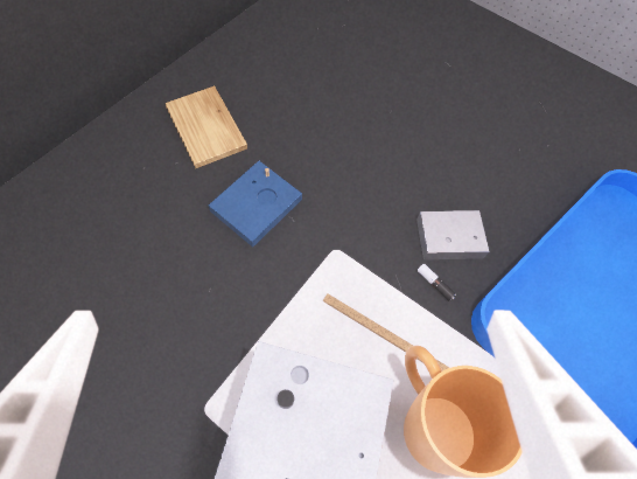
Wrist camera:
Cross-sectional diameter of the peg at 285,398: 0.014 m
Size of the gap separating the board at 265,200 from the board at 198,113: 0.031 m
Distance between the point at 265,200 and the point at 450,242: 0.204 m
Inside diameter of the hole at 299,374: 0.015 m
